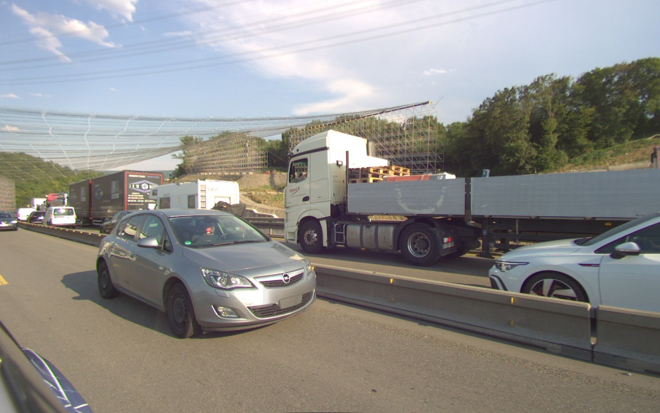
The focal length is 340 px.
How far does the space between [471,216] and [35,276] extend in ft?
32.3

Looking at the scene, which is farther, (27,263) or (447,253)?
(27,263)

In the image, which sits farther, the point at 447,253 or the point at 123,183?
the point at 123,183

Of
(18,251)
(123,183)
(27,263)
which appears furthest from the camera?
(123,183)

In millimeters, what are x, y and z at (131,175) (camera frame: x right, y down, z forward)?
(-12950, -1941, 22922)

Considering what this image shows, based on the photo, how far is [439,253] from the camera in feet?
26.1

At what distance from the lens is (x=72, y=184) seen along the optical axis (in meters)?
32.5

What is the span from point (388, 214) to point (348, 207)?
5.37 feet

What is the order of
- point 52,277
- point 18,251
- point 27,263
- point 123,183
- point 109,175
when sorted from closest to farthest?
1. point 52,277
2. point 27,263
3. point 18,251
4. point 123,183
5. point 109,175

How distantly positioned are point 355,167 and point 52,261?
9241mm

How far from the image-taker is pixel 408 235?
8.49m

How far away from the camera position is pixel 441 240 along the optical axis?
312 inches

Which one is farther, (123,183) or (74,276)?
(123,183)

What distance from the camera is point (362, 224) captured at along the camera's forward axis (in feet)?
32.0

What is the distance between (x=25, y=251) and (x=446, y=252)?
597 inches

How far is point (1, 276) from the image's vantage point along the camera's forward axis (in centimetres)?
785

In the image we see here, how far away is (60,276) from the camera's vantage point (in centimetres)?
756

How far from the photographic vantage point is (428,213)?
8145 mm

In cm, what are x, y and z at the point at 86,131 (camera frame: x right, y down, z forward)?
(-4330, -1298, 6228)

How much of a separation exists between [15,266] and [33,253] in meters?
3.63

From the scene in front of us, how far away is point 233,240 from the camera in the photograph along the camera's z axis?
18.2ft

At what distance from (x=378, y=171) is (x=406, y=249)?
236 cm

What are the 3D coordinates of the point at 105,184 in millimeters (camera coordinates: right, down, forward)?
(-15915, -1474, 24904)
